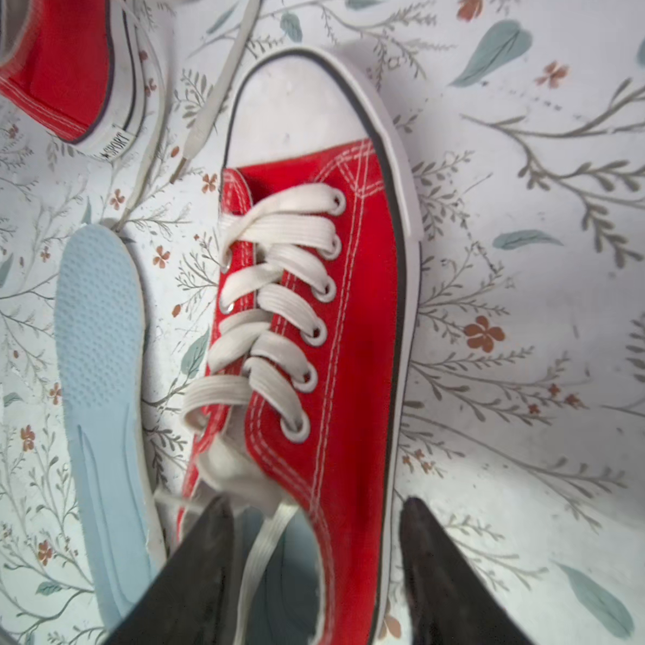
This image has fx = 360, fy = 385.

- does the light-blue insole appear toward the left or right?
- Left.
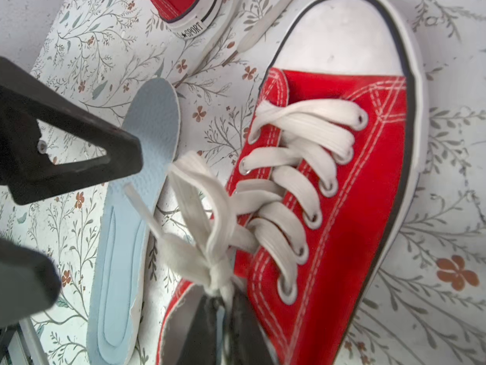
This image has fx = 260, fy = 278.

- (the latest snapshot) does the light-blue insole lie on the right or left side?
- Left.
